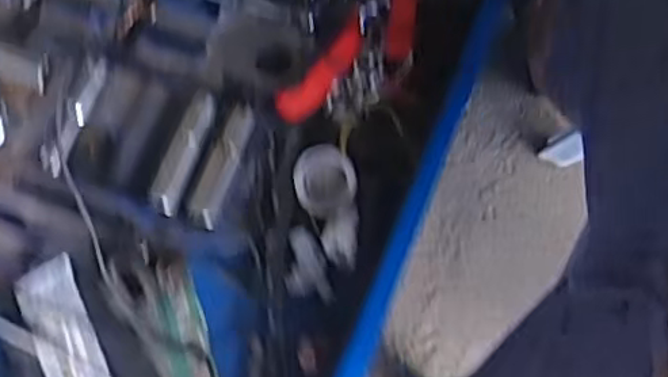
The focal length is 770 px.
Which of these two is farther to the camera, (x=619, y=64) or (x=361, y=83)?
(x=619, y=64)

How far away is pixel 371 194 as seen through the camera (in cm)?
41.0

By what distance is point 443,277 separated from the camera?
3.593 ft

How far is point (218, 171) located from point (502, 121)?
2.609 feet

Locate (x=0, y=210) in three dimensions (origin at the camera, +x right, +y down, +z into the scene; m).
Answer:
(-0.179, 0.012, 0.411)

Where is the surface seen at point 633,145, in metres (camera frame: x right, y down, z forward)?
(0.209, -0.030, 0.538)

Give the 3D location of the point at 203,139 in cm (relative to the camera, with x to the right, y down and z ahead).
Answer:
(-6.9, -2.6, 41.0)

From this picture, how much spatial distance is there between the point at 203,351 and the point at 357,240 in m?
0.101

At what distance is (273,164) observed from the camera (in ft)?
1.361

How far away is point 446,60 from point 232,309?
0.599 ft

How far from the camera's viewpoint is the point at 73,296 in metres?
0.404

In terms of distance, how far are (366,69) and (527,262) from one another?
2.367ft

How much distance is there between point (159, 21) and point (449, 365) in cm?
73.7

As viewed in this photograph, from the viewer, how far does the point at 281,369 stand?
402 mm

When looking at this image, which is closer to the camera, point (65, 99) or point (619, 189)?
point (65, 99)

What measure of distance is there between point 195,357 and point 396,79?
7.44 inches

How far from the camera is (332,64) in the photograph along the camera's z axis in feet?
1.408

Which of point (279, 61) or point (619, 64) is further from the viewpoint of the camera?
point (619, 64)

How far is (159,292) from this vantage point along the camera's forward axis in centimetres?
41.4

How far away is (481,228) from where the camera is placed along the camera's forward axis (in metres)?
1.113

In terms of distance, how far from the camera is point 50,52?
1.398ft
